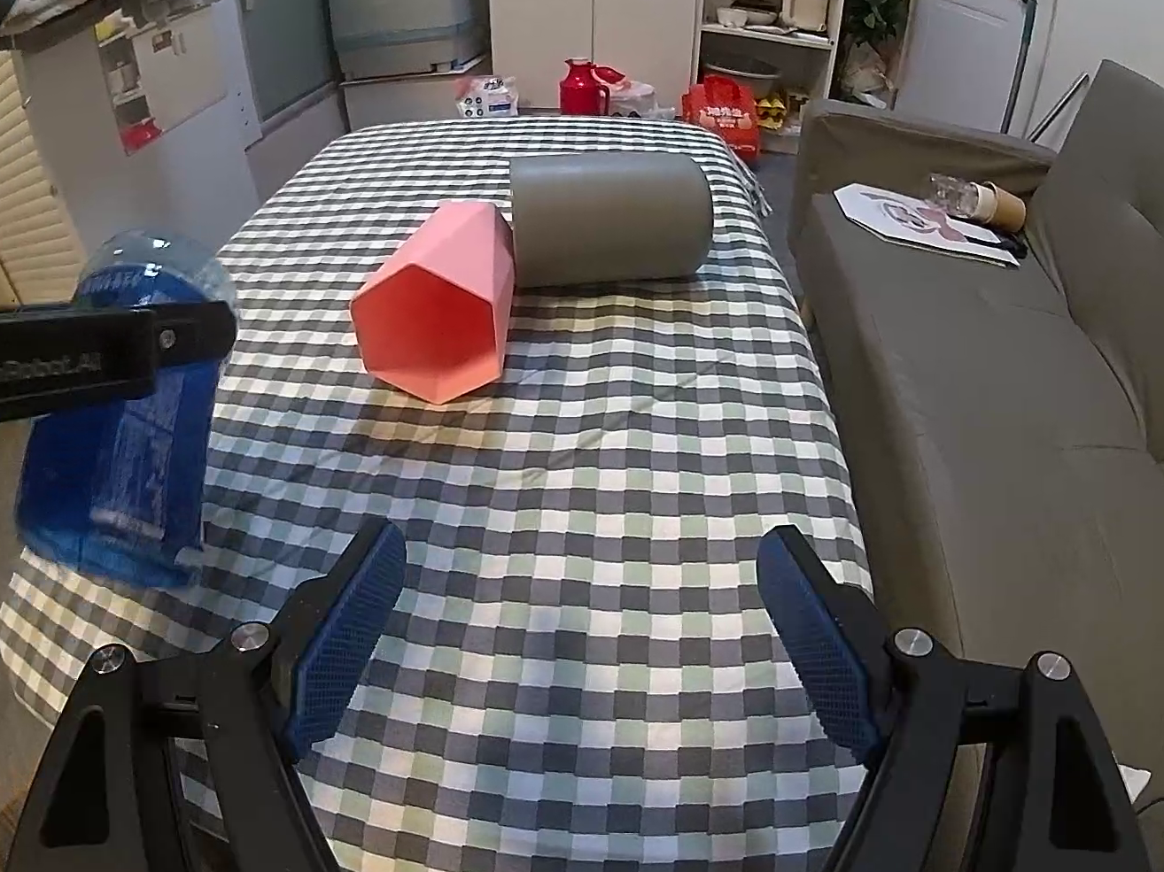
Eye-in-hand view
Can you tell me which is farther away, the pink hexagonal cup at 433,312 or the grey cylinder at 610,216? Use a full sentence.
Between the pink hexagonal cup at 433,312 and the grey cylinder at 610,216, the object deeper in the scene is the grey cylinder.

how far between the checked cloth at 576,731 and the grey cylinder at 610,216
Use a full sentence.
The distance separating the checked cloth at 576,731 and the grey cylinder at 610,216 is roughly 221 millimeters.

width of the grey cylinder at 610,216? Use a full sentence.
In reality, the grey cylinder at 610,216 is 67 millimeters wide.

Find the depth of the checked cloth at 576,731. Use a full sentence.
The camera sees the checked cloth at 576,731 at a depth of 143 millimeters.

